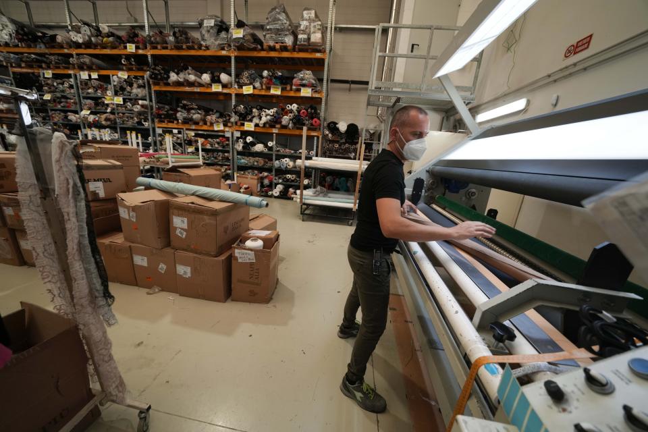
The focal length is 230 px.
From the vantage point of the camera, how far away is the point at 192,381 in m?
1.21

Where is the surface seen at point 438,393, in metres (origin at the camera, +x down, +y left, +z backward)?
(0.69, -0.45, -0.90)

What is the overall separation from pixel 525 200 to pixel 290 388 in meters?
2.87

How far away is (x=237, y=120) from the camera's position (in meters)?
4.50

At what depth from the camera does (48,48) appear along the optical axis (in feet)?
16.1

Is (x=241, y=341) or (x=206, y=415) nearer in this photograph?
(x=206, y=415)

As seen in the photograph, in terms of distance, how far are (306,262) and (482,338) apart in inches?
77.5

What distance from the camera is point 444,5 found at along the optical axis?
3.77 m

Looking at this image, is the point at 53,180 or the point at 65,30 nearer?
the point at 53,180

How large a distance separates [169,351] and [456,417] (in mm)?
1584

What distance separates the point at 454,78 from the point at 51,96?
27.5ft

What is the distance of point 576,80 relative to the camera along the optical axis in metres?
1.94

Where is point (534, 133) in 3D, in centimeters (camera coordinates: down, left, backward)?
(-37, -95, -104)

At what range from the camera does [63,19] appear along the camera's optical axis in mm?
5742

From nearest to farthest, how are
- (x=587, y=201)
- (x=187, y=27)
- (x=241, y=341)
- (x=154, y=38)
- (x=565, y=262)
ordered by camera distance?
(x=587, y=201) → (x=565, y=262) → (x=241, y=341) → (x=154, y=38) → (x=187, y=27)

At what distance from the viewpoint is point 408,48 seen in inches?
152

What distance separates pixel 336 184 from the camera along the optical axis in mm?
4770

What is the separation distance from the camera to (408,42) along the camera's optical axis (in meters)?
3.73

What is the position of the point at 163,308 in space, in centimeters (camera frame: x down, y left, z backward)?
(68, 118, -169)

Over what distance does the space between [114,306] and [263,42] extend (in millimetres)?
4548

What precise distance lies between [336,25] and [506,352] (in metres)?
5.95

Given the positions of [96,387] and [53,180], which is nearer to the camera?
[53,180]

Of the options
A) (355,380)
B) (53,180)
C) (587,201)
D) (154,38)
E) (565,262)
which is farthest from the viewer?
(154,38)
